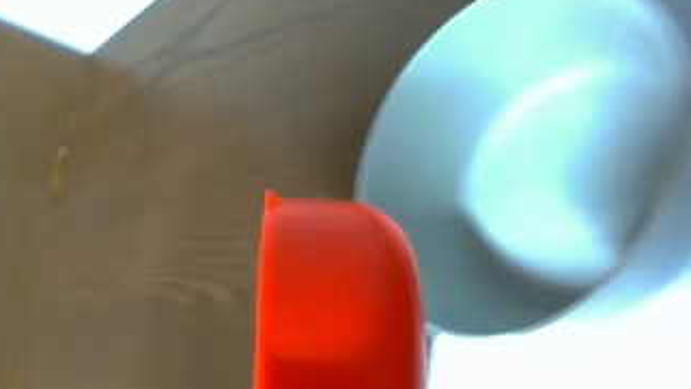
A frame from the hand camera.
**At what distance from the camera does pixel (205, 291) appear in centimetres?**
51.2 cm

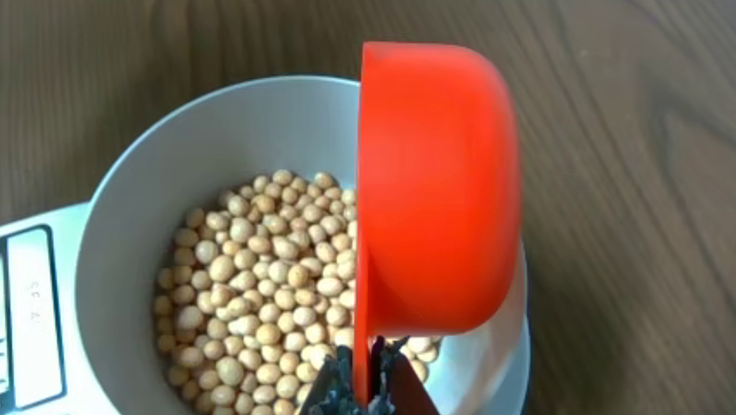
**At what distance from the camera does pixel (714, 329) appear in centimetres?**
24.1 cm

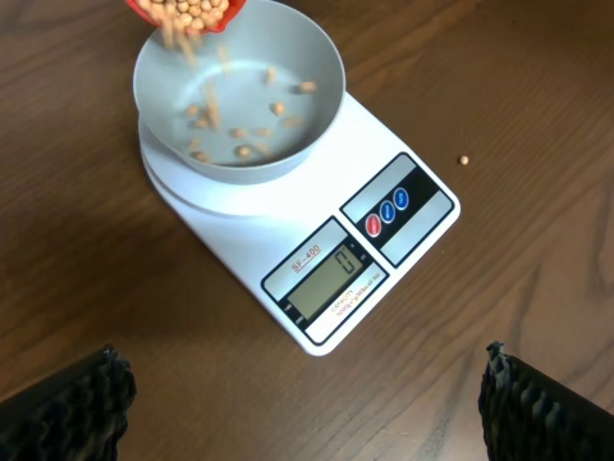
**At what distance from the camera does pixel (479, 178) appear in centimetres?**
32.2 cm

